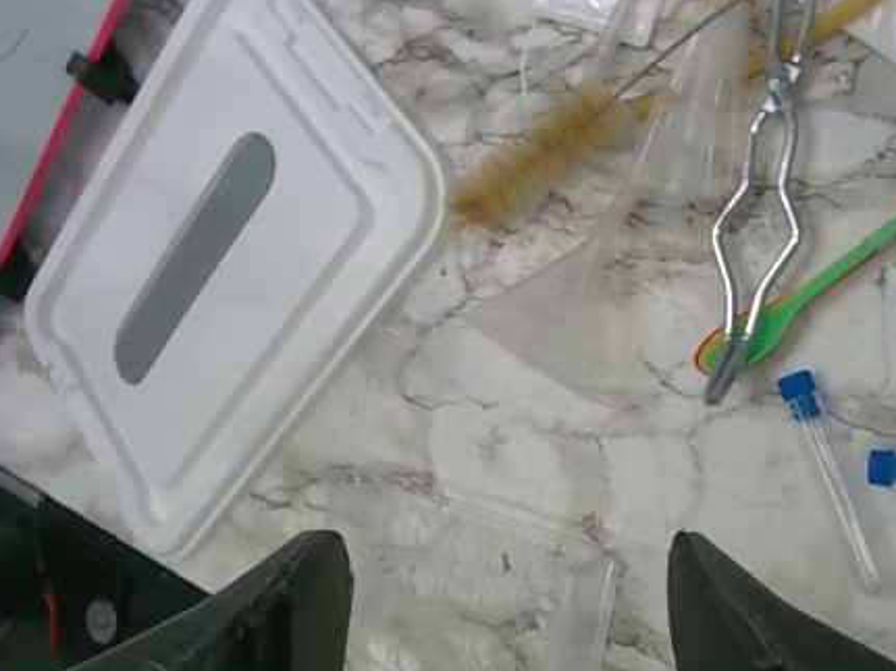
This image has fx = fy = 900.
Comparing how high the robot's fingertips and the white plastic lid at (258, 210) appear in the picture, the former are lower.
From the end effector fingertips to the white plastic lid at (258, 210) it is 36 cm.
